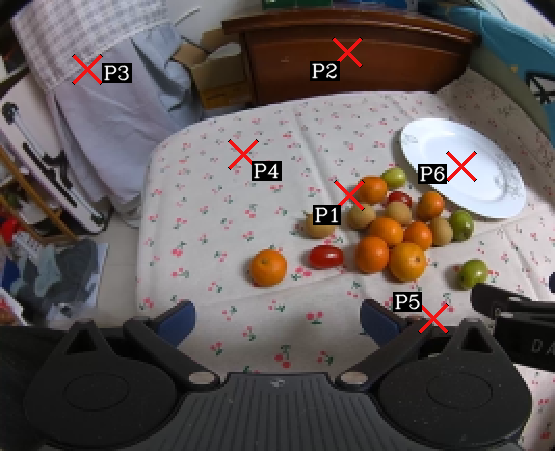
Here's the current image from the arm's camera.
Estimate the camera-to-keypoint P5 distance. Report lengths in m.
0.188
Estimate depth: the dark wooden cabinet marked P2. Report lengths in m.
0.366
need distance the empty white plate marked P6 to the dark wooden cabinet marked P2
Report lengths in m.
0.283
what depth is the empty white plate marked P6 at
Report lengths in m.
0.283
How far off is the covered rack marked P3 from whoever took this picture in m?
0.344
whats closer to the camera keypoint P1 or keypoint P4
keypoint P1
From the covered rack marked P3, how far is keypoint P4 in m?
0.433
